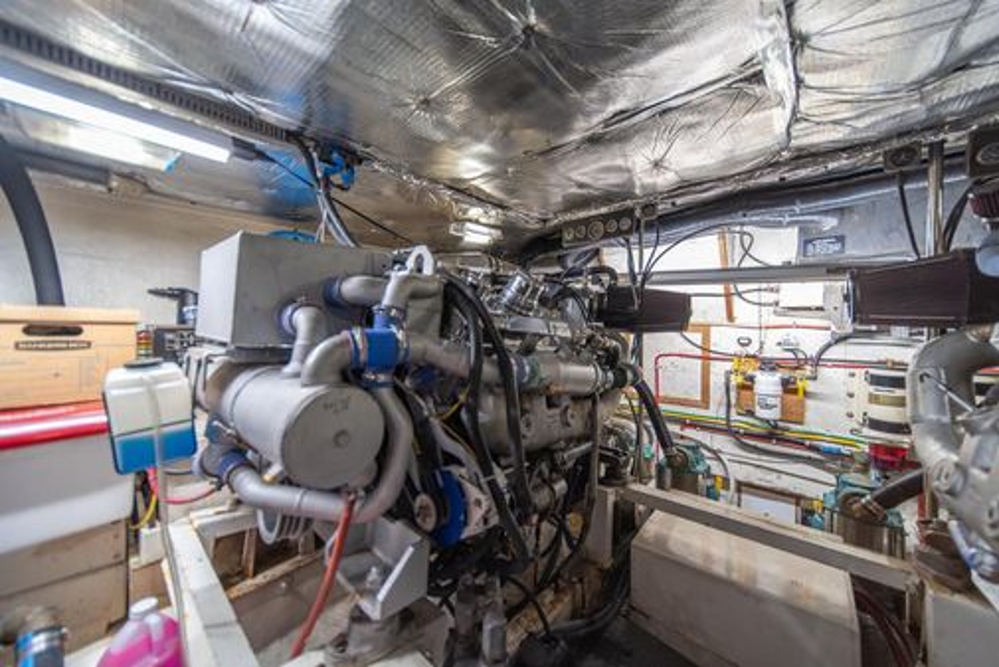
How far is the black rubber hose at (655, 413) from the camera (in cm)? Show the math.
Opposite edges: (639, 380), (672, 454)
True span ≈ 33.7 cm
Span in the image = √((672 - 639)² + (454 - 380)²) = 81 px
Focal length ≈ 390 px
Distance = focal length · true span / span in the image = 390 · 33.7 / 81 = 162.3 cm
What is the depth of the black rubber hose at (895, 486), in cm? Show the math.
Opposite edges: (866, 504), (923, 474)
True span ≈ 18.2 cm
Span in the image = √((923 - 866)² + (504 - 474)²) = 64 px
Distance = focal length · true span / span in the image = 390 · 18.2 / 64 = 110.9 cm
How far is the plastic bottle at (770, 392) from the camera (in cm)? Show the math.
Opposite edges: (768, 369), (768, 421)
True span ≈ 36.5 cm
Span in the image = 421 - 369 = 52 px
Distance = focal length · true span / span in the image = 390 · 36.5 / 52 = 273.8 cm
